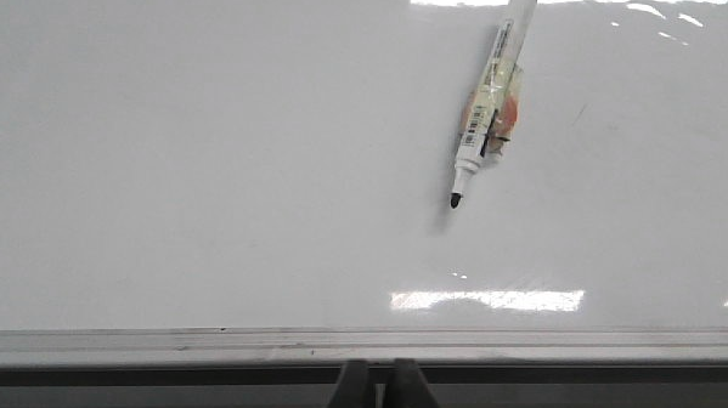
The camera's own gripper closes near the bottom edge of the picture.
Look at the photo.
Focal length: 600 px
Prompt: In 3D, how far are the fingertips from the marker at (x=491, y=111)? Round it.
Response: About 0.24 metres.

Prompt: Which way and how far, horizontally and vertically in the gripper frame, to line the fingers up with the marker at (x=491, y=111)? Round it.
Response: Right by 0.06 metres; up by 0.02 metres.

